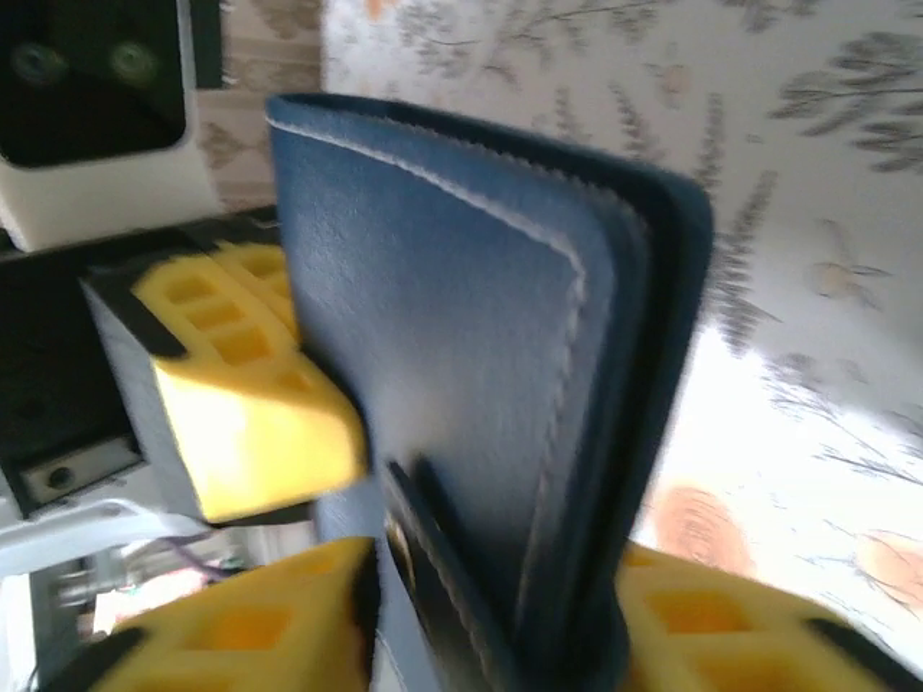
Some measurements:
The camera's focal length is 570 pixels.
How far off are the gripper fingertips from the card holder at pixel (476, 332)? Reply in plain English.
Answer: I'd put it at 5.2 cm.
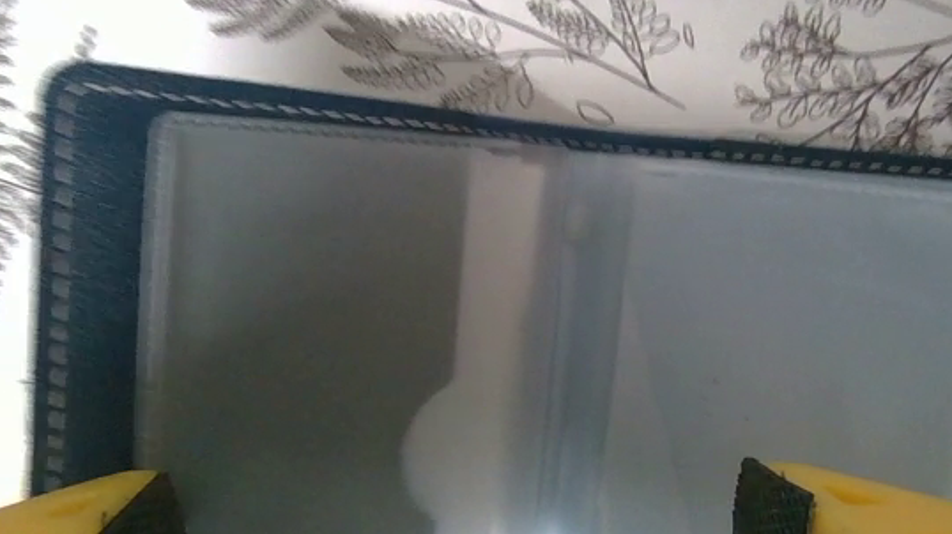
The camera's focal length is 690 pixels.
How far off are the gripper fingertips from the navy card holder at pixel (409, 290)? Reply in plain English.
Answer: I'd put it at 3.9 cm.
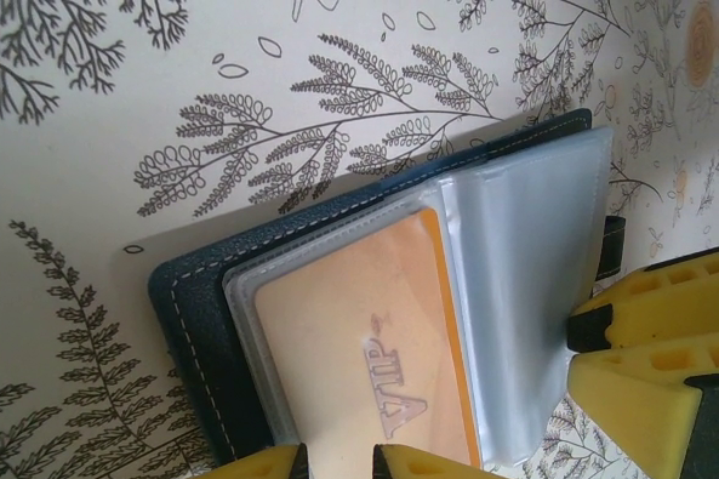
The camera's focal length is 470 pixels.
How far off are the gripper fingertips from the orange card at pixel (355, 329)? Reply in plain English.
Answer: I'd put it at 3.0 cm.
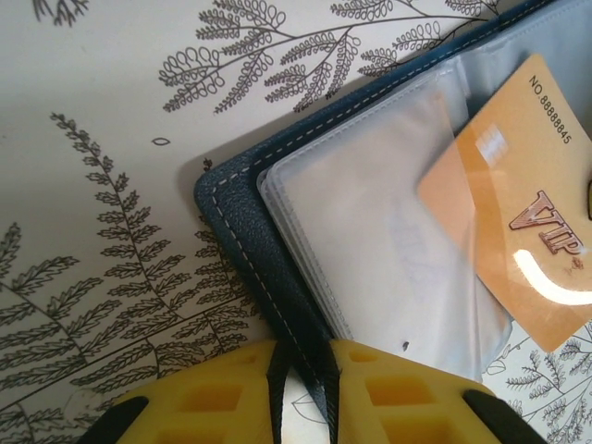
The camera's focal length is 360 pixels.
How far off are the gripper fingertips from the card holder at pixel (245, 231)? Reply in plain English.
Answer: I'd put it at 3.7 cm.
